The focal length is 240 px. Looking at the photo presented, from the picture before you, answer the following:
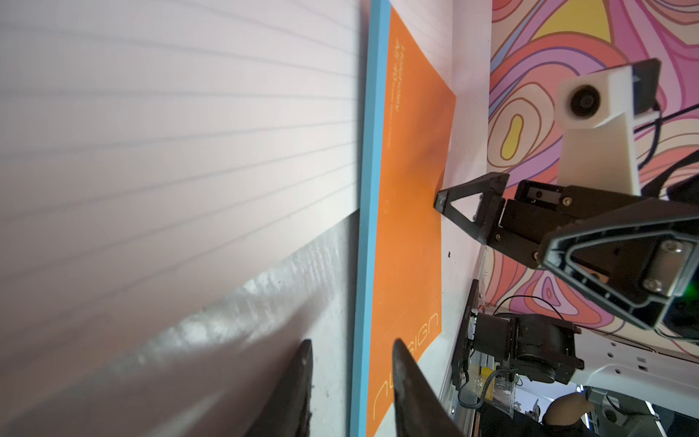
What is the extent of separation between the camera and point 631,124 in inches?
6.29

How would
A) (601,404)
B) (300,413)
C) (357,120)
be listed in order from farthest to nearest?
(601,404) > (357,120) > (300,413)

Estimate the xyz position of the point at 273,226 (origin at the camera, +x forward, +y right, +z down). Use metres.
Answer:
(0.075, -0.024, 0.003)

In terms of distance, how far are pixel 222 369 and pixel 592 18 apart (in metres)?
0.68

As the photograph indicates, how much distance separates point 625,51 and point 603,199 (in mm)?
464

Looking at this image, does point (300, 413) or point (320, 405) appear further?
point (320, 405)

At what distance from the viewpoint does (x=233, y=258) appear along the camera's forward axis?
6.6 cm

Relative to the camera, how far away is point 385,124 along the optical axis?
4.65 inches

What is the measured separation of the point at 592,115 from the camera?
165 millimetres

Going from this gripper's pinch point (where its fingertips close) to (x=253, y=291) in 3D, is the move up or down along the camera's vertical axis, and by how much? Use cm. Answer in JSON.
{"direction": "up", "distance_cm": 2.9}

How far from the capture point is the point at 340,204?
0.10m

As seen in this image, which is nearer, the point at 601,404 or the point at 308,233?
the point at 308,233

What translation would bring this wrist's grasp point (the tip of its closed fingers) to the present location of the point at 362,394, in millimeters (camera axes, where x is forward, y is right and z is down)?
(30, 6, 36)

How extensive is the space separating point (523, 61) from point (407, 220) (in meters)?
0.55

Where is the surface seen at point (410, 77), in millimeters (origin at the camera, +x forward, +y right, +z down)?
(136, 33, -71)

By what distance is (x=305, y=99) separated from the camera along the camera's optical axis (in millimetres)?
79

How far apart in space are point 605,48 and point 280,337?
66.7 centimetres

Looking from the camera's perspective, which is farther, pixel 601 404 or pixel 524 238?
pixel 601 404

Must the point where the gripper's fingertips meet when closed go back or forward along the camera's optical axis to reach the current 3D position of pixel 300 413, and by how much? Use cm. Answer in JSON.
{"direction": "back", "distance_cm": 2.2}

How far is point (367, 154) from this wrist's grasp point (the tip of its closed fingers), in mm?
76

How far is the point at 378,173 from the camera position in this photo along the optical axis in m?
0.11

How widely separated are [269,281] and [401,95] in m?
0.11

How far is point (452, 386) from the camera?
0.39 metres

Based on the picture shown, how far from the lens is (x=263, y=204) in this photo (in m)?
0.07

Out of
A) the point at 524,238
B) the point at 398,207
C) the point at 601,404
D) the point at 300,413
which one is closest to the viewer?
the point at 300,413

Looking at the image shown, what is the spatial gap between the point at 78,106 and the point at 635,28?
0.69 m

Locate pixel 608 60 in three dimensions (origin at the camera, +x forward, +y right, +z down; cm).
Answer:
(43.5, 45.9, -25.8)
